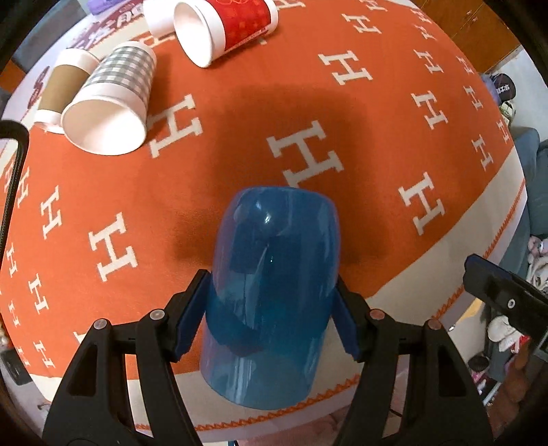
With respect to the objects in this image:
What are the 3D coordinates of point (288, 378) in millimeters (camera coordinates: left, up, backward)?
(-10, -79, -80)

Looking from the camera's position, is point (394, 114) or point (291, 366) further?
point (394, 114)

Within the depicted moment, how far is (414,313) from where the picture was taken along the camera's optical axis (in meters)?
0.143

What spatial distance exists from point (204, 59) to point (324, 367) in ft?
0.934

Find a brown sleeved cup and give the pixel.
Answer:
[61,89]

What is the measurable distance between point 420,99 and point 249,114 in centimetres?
19.6

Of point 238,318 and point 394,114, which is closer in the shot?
point 238,318

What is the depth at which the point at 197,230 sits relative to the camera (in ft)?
0.474

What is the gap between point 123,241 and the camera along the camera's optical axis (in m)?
0.140

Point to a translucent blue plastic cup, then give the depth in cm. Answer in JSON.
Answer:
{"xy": [270, 284], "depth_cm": 8.1}

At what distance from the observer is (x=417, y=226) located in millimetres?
151

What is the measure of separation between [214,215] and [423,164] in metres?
0.194

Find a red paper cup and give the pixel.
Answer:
(225, 31)

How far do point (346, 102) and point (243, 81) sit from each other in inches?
3.67

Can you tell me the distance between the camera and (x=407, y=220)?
0.151m

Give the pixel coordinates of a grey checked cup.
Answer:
(113, 102)

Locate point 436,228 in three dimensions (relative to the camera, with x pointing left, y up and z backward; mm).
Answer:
(-157, -12, -152)

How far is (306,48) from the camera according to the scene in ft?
0.540

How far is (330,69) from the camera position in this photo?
163 mm

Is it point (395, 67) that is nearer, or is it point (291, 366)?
point (291, 366)

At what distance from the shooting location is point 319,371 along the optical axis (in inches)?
5.37
